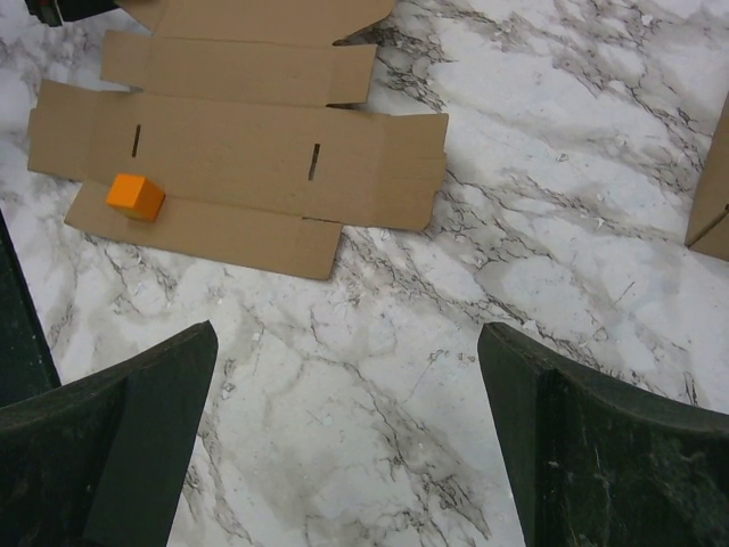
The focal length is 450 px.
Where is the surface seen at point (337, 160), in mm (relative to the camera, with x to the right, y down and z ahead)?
(-23, -91, 355)

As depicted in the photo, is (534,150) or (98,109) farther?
(98,109)

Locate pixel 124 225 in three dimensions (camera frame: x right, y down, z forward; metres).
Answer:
(-0.211, -0.044, 0.388)

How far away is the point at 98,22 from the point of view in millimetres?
511

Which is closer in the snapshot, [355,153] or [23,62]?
[355,153]

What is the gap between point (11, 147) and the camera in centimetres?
46.3

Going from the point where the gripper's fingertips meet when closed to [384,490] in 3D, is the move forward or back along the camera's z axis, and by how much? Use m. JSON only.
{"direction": "forward", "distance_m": 0.130}

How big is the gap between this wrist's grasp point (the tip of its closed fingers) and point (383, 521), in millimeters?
182

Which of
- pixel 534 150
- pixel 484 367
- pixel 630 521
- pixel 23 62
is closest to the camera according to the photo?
pixel 630 521

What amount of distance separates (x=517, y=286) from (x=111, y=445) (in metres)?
0.271

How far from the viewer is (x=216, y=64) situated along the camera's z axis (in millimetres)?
388

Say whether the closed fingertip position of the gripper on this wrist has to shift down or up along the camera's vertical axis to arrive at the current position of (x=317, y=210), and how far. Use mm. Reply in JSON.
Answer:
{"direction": "up", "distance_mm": 70}

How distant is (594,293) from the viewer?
0.973 feet

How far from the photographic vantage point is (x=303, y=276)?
341 mm

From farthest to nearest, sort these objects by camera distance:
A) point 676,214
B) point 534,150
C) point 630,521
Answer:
point 534,150 > point 676,214 > point 630,521

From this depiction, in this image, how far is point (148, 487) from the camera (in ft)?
0.334

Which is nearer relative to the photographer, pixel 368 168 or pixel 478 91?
pixel 368 168

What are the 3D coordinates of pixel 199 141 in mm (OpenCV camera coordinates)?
(-144, -115, 384)

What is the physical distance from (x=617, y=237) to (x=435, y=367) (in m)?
0.154

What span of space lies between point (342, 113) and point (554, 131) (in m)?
0.167

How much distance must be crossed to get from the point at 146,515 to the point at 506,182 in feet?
1.016

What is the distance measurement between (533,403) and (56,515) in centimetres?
9.6

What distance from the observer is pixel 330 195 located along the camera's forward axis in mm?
353

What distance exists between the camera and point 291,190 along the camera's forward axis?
0.361 metres

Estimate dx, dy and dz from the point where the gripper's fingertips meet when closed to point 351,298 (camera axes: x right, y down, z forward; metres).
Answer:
(-0.004, -0.002, 0.180)

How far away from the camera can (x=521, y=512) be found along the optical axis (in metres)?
0.116

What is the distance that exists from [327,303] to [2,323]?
0.292 m
